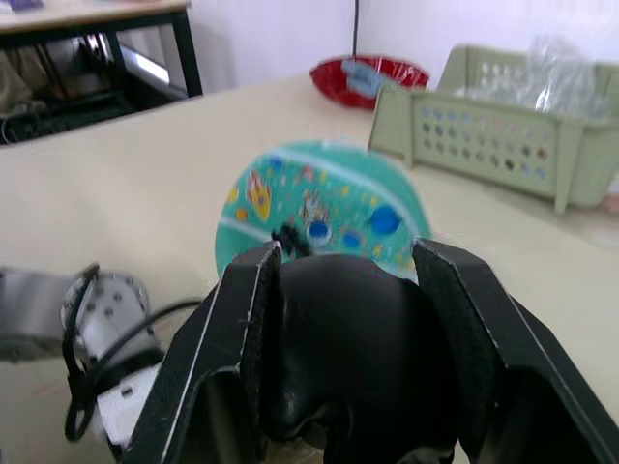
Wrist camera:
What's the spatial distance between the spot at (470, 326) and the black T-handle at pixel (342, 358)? 22 mm
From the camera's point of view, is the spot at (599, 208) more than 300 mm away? yes
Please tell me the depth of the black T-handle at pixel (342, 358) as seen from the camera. 66 mm
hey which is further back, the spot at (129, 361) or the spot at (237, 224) the spot at (237, 224)
